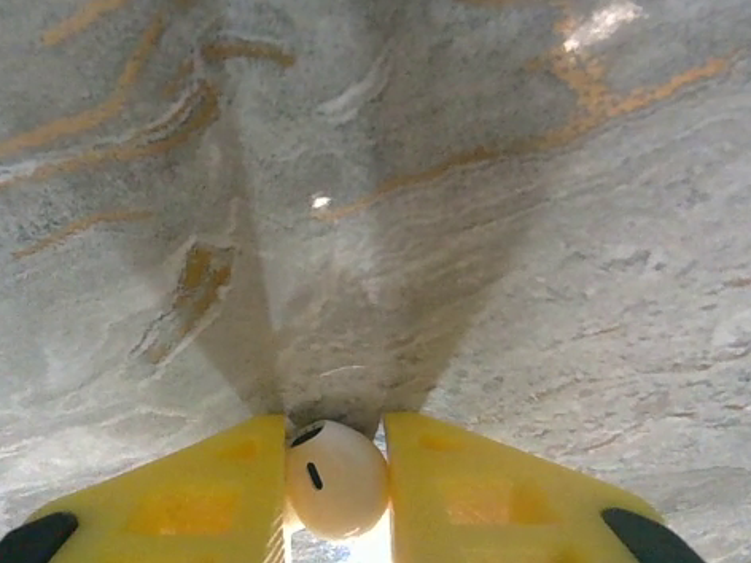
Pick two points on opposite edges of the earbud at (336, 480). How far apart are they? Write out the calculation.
Real size ≈ 1.7 cm
Edge pixels: (333, 421), (339, 540)
Size in the image = √((339 - 333)² + (540 - 421)²) = 119 px
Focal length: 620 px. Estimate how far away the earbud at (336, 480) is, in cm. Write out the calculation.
Distance = focal length · real size / size in the image = 620 · 1.7 / 119 = 8.9 cm
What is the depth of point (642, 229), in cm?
7.0
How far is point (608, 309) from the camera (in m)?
0.08
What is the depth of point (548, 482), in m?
0.07
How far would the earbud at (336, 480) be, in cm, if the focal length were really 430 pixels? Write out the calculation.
Distance = focal length · real size / size in the image = 430 · 1.7 / 119 = 6.1 cm
